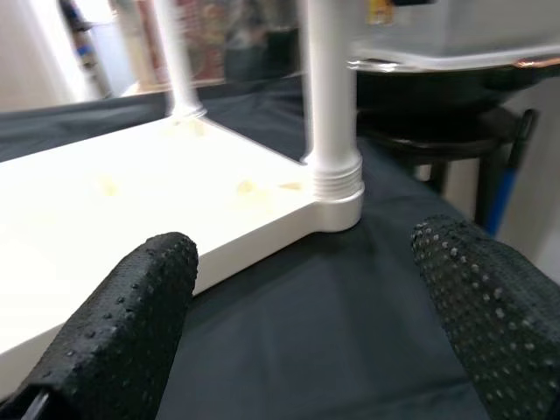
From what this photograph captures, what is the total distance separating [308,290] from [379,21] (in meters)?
0.521

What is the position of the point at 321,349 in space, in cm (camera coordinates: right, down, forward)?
(2.7, 9.6, 24.4)

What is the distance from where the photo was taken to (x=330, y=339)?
25.1 centimetres

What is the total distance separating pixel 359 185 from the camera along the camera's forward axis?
326 millimetres

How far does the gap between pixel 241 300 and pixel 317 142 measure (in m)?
0.144

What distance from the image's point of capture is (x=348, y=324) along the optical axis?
0.259m

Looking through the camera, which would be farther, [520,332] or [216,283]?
[216,283]

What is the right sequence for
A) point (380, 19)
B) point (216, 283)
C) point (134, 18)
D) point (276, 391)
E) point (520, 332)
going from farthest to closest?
point (134, 18)
point (380, 19)
point (216, 283)
point (276, 391)
point (520, 332)

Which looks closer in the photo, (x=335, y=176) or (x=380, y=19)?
(x=335, y=176)

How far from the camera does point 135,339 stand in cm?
6.4

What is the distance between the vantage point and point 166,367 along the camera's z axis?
75 mm

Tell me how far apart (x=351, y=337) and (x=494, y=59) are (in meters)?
0.430

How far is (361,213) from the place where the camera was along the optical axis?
14.70 inches

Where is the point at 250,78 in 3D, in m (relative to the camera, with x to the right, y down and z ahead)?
(-0.082, -0.338, 0.907)

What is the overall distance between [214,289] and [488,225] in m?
0.628

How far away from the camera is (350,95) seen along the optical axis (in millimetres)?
278

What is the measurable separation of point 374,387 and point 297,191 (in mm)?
204

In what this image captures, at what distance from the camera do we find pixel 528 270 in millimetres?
69

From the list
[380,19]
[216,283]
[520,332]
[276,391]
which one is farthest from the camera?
[380,19]

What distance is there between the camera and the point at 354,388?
219 millimetres

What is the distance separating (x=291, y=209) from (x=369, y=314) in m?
0.105

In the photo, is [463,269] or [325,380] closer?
[463,269]

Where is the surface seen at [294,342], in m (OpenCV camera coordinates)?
(0.008, 0.094, 0.251)
